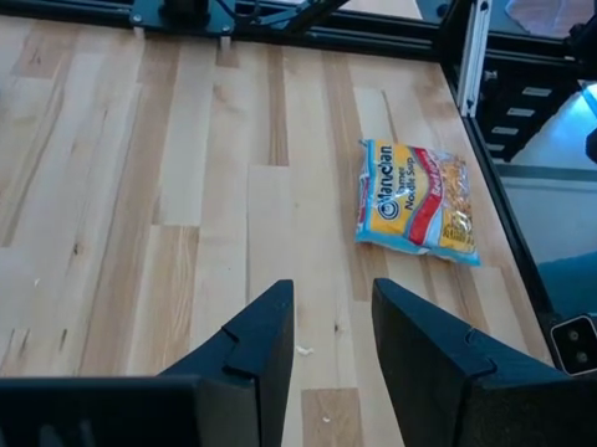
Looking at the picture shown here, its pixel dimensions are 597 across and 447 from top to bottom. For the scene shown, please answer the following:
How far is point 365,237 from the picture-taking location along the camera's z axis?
37.3cm

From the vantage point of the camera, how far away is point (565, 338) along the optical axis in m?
0.349

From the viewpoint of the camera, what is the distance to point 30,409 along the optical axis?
3.5 cm

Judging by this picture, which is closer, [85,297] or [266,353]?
[266,353]

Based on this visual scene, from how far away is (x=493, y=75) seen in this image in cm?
61.1

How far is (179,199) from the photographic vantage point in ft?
1.282

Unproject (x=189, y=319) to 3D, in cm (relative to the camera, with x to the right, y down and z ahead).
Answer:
(-8.9, 7.9, 32.9)

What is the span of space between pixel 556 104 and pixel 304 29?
433 millimetres

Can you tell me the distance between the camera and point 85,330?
310 mm

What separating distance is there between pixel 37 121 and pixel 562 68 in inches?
27.81

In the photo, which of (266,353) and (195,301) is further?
(195,301)

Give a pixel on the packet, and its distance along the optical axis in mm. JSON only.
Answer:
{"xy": [416, 203], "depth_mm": 384}

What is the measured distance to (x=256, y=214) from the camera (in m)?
0.396

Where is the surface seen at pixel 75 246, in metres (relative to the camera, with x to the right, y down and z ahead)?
(-0.195, 0.020, 0.347)

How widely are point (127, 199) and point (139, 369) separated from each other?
16.1cm

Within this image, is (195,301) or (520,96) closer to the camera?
(195,301)

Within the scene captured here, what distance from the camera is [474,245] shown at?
38.2 centimetres

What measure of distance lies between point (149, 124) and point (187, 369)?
1.394 ft
